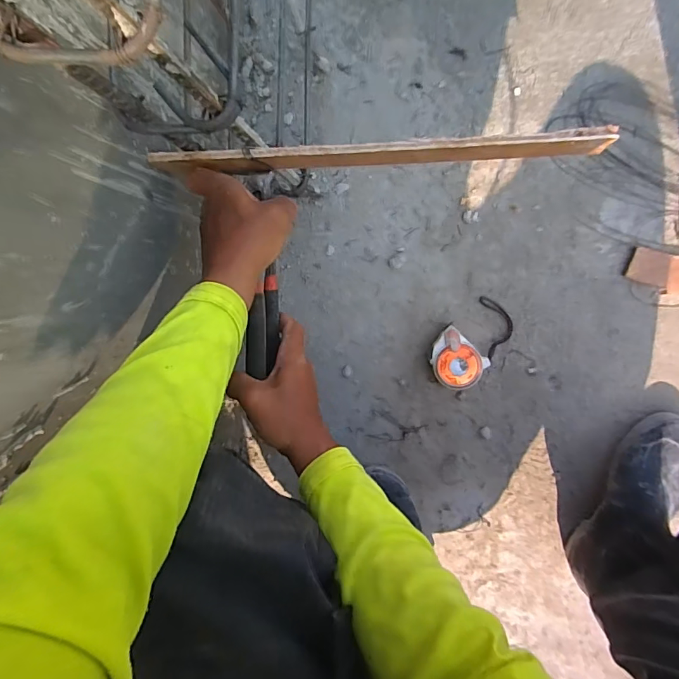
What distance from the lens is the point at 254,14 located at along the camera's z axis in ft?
1.875

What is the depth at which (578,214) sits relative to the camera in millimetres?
559

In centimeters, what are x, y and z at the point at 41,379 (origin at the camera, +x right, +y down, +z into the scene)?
(-19.4, 2.6, 28.7)

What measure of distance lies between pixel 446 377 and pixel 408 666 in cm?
34.7

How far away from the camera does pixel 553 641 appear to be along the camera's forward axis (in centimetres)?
63.3

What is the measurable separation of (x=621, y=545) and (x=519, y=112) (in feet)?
1.736

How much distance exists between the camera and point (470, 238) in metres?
0.583

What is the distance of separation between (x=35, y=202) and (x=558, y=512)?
0.676 meters

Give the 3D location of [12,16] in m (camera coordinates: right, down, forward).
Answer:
(-0.155, -0.154, 0.210)

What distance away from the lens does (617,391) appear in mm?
577

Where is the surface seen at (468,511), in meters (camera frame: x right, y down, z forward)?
(0.184, 0.246, 0.631)

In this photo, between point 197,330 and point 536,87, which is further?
point 536,87

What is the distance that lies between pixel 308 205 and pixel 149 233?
10.25 inches

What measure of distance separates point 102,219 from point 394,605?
352 mm

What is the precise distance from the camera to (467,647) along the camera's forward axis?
277 mm

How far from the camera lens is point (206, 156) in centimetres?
38.0

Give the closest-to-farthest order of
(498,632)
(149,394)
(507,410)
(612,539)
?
1. (149,394)
2. (498,632)
3. (612,539)
4. (507,410)

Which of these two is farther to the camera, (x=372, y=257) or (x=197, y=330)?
(x=372, y=257)

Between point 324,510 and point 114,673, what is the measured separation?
0.593ft

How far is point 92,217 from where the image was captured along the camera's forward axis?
1.061 feet

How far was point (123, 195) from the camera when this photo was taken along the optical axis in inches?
14.04

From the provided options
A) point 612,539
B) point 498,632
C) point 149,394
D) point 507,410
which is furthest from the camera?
point 507,410
